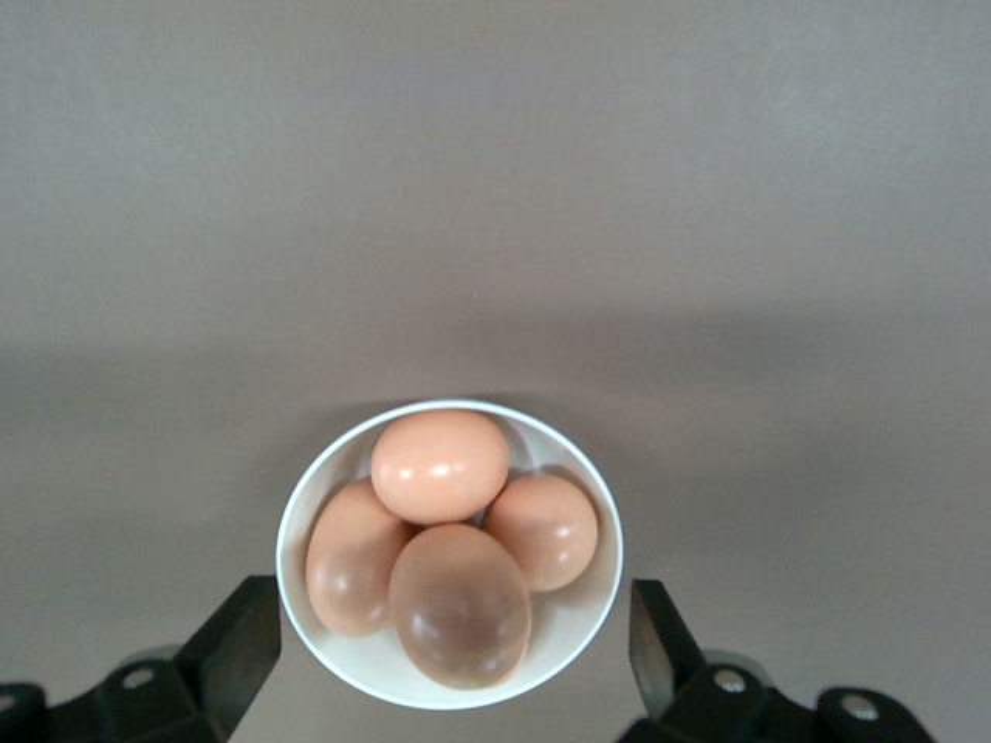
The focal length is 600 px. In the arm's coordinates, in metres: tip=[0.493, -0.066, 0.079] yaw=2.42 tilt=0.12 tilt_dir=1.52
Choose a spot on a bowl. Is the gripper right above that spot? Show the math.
Bowl: at (581, 635)
Going straight down, the gripper lands at: (457, 536)
Gap right in the image ≈ 0.044 m
Gap up in the image ≈ -0.048 m
Image right, in the arm's axes = (cos(yaw), sin(yaw)) = (cos(2.42), sin(2.42)) = (-0.751, 0.661)
Image up, in the arm's axes = (-sin(yaw), cos(yaw)) = (-0.661, -0.751)
Move = gap right × image right + gap up × image up = 0.044 × (-0.751, 0.661) + (-0.048) × (-0.661, -0.751) = (-0.001, 0.065) m
Target = tip + move = (0.493, -0.066) + (-0.001, 0.065) = (0.492, -0.001) m
Length of the move = √((-0.001)² + 0.065²) = 0.065 m
Lined up (within 0.02 m)? 0.065 ≥ 0.02, so no
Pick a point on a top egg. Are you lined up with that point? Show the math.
Top egg: at (440, 466)
Going straight down, the gripper lands at: (457, 536)
Gap right in the image ≈ -0.005 m
Gap up in the image ≈ 0.019 m
Image right, in the arm's axes = (cos(yaw), sin(yaw)) = (cos(2.42), sin(2.42)) = (-0.751, 0.661)
Image up, in the arm's axes = (-sin(yaw), cos(yaw)) = (-0.661, -0.751)
Move = gap right × image right + gap up × image up = -0.005 × (-0.751, 0.661) + 0.019 × (-0.661, -0.751) = (-0.009, -0.018) m
Target = tip + move = (0.493, -0.066) + (-0.009, -0.018) = (0.484, -0.084) m
Length of the move = √((-0.009)² + (-0.018)²) = 0.02012 m
Lined up (within 0.02 m)? 0.02012 ≥ 0.02, so no
